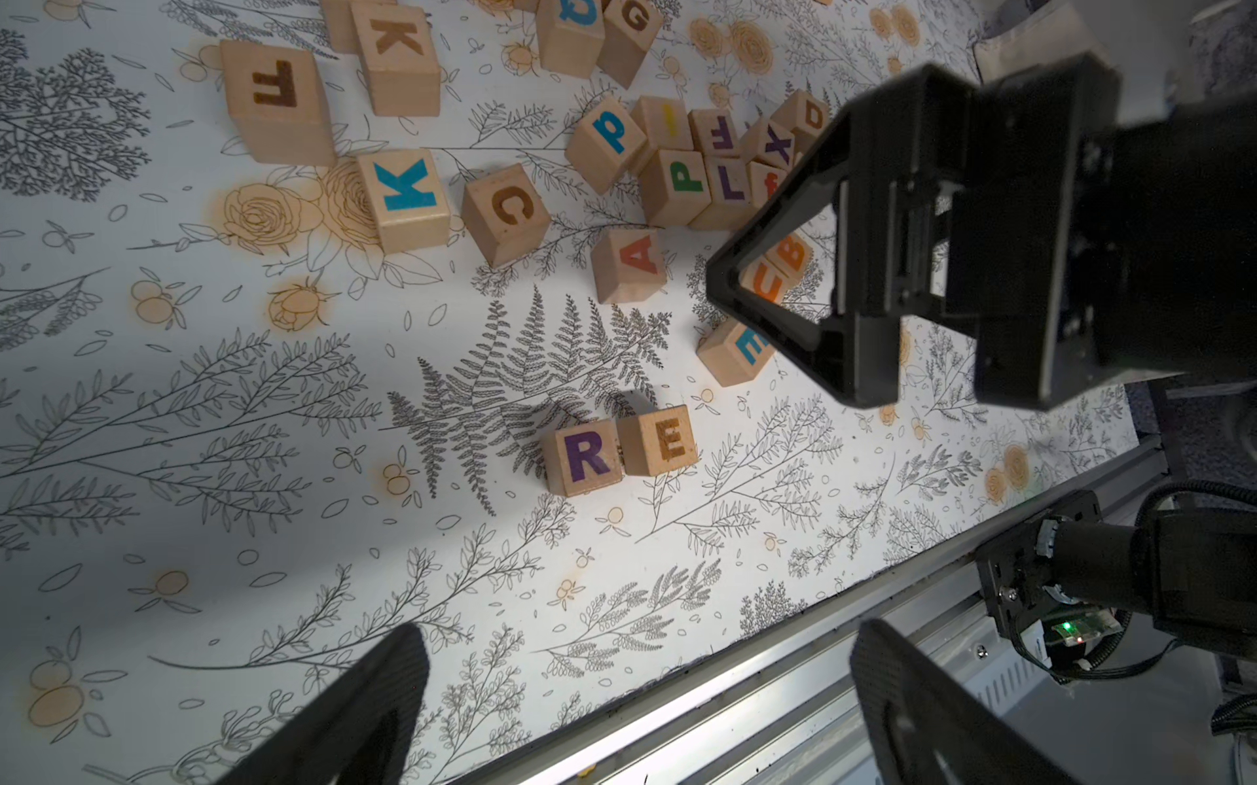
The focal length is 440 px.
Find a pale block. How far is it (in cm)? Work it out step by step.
Pixel: (408, 197)
Opposite edges: (371, 209), (444, 189)
Apparent size = sqrt((444 - 371)^2 + (209 - 189)^2) = 76 px
Physical size: about 3.1 cm
Depth = focal length * physical size / apparent size = 440 * 3.1 / 76 = 17.9 cm
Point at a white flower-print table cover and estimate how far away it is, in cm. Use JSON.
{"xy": [281, 401], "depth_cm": 18.5}
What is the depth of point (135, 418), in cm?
16.5
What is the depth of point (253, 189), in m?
0.190
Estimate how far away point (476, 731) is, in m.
0.199
